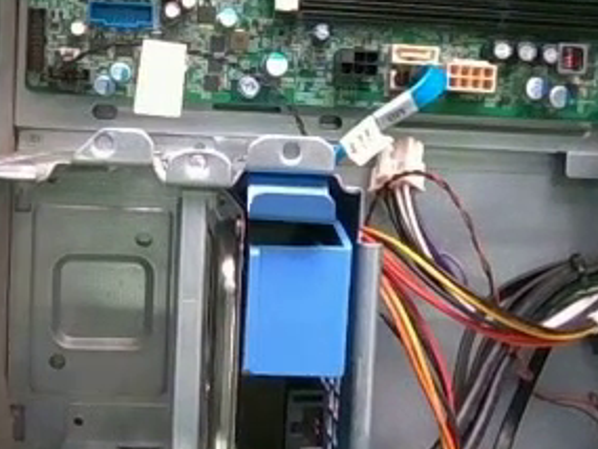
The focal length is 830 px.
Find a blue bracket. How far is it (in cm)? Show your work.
Pixel: (299, 263)
Endpoints: (295, 377), (301, 175)
Size in pixels = sqrt((301 - 295)**2 + (377 - 175)**2) = 202 px
True size ~ 4.0 cm
Distance from the camera = focal length * true size / size in pixels = 830 * 4.0 / 202 = 16.4 cm
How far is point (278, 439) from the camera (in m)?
0.171
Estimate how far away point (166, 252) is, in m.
0.317
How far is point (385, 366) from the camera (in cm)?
32.8
